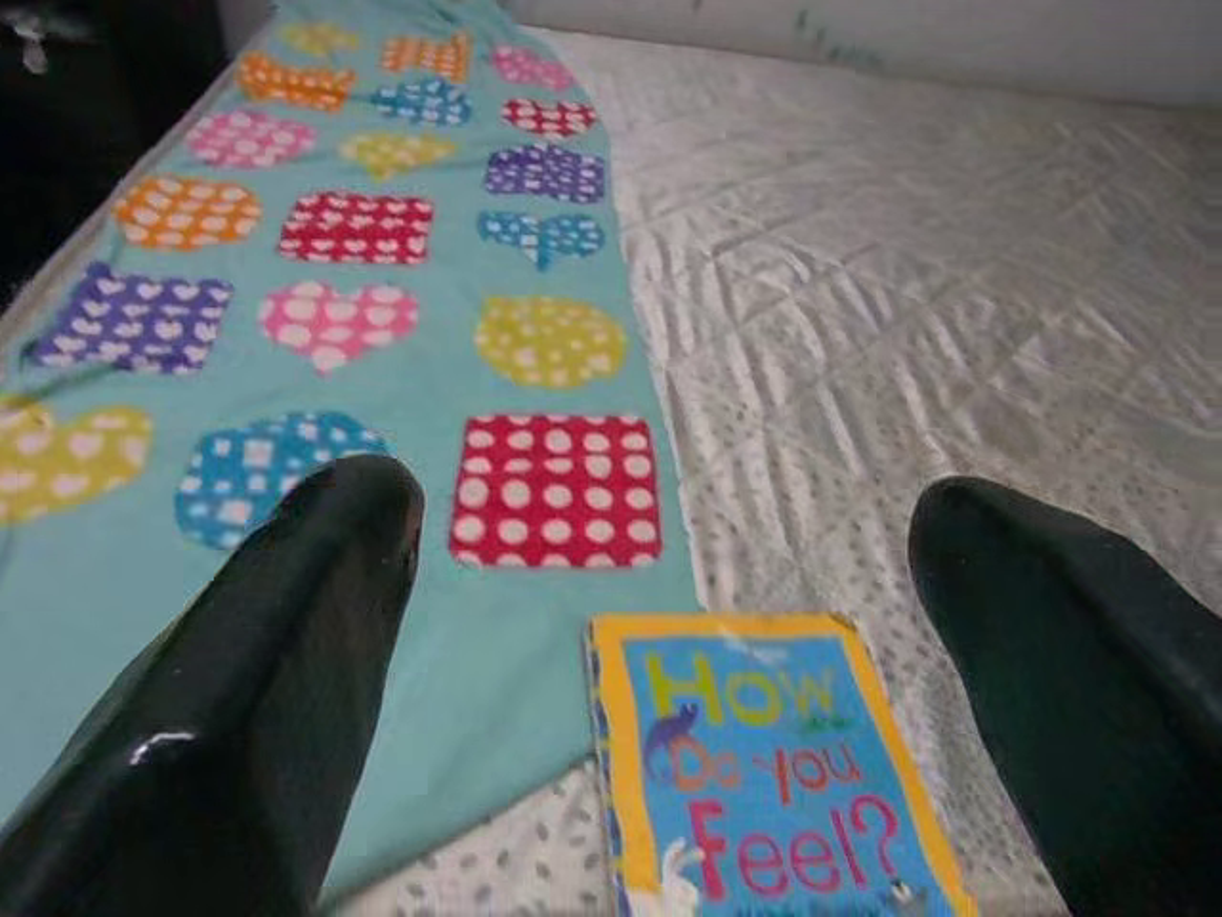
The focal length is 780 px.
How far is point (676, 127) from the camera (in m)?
1.043
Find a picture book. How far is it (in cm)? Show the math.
Position in the image: (774, 767)
Edge pixels: (603, 768), (914, 764)
Apparent size = √((914 - 603)² + (768 - 764)²) = 311 px
Actual size ≈ 16.6 cm
Depth = focal length × actual size / apparent size = 780 × 16.6 / 311 = 41.6 cm
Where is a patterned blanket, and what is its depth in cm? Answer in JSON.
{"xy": [342, 365], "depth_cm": 59.2}
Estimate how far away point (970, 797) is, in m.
0.407
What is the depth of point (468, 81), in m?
1.030
